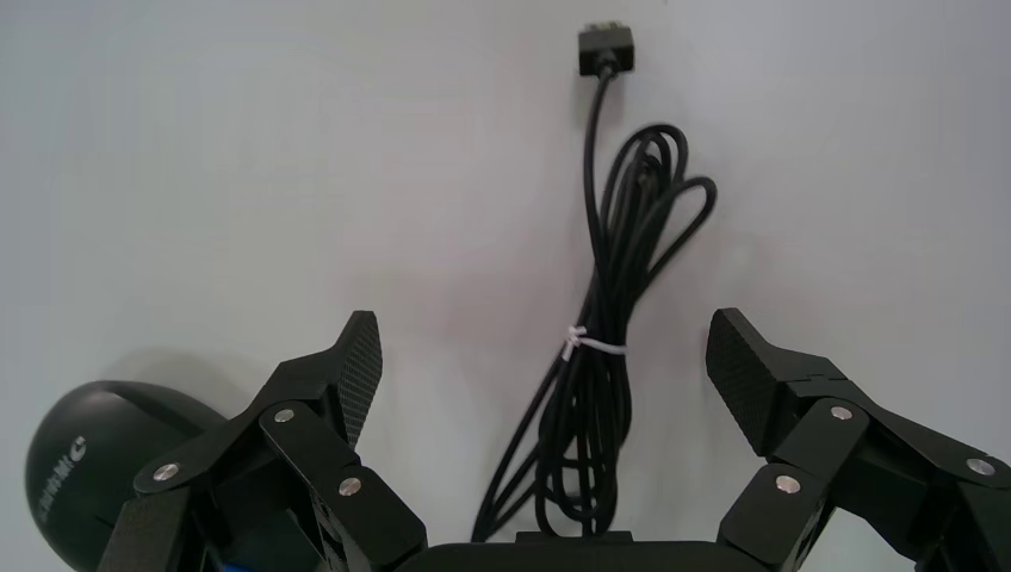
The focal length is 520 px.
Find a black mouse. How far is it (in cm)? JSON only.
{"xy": [73, 465], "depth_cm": 17.9}
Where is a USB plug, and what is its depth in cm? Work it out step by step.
Location: (603, 51)
Endpoints: (578, 49), (633, 49)
Size in the image = 633 - 578 = 55 px
True size ≈ 1.7 cm
Distance from the camera = focal length · true size / size in the image = 520 · 1.7 / 55 = 16.1 cm
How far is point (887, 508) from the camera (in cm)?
9.8
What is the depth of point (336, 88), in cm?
19.5
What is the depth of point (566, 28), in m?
0.178
